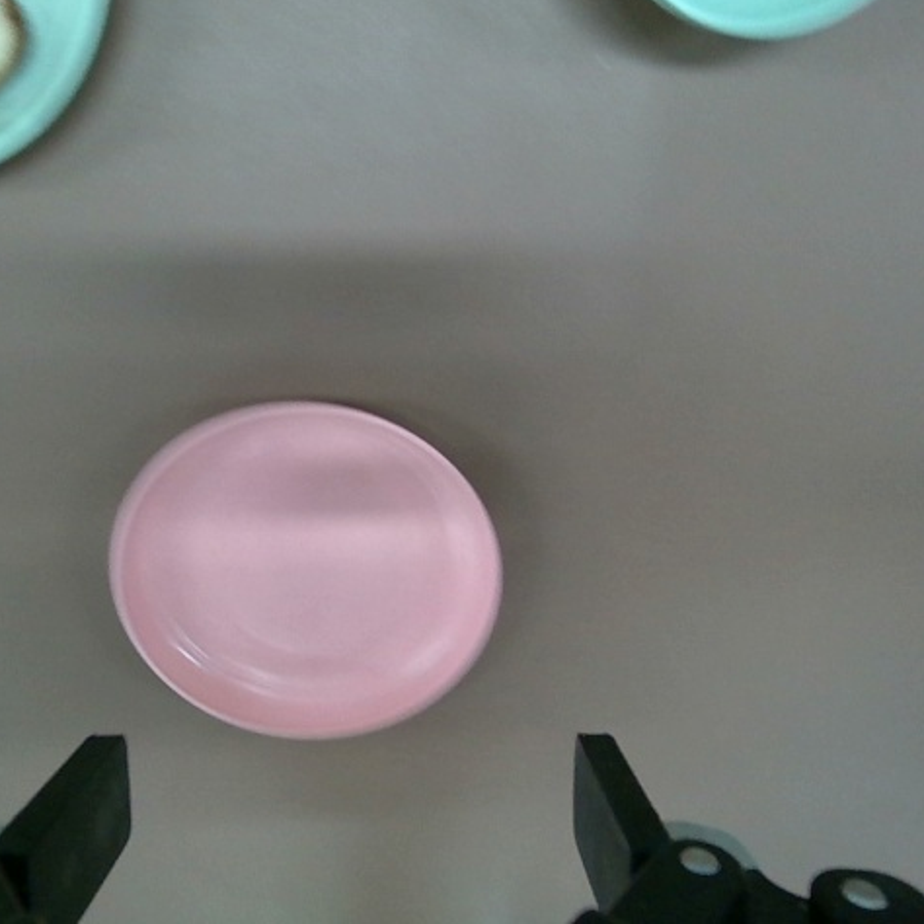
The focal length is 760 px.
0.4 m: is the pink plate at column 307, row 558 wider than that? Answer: no
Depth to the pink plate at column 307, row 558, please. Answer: 0.407 m
